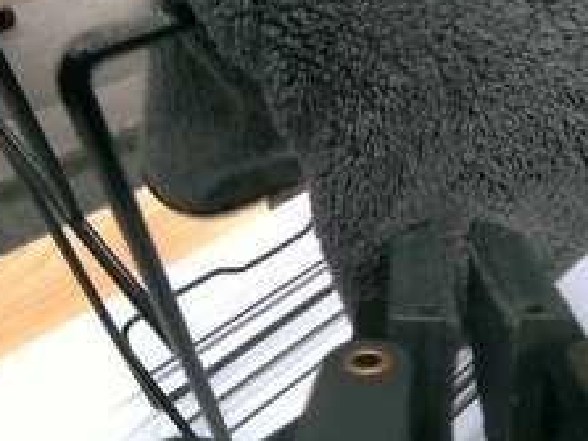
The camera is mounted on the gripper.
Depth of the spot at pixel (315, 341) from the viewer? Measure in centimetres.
35.2
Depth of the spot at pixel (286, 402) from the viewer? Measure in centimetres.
32.5
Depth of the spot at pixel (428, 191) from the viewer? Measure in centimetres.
10.2
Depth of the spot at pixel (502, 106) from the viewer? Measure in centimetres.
9.9
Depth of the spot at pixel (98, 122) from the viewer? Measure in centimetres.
8.7
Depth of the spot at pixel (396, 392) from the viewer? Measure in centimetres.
6.4
